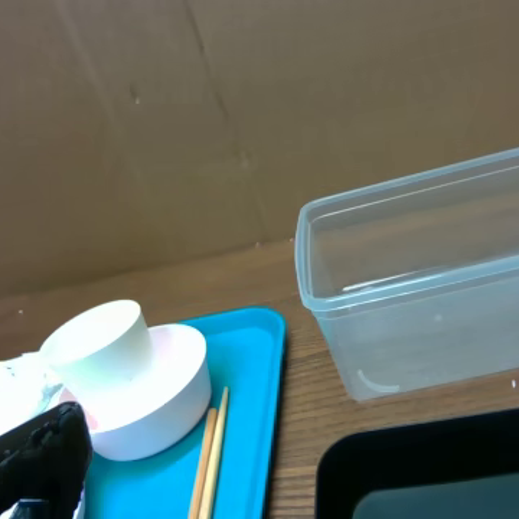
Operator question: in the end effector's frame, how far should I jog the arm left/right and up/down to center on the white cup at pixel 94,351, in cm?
15.1 cm to the left, 12.2 cm down.
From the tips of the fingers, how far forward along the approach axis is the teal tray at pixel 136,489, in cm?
15.6 cm.
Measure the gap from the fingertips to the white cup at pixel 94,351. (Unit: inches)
10.8 in.
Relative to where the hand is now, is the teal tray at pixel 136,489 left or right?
Left.
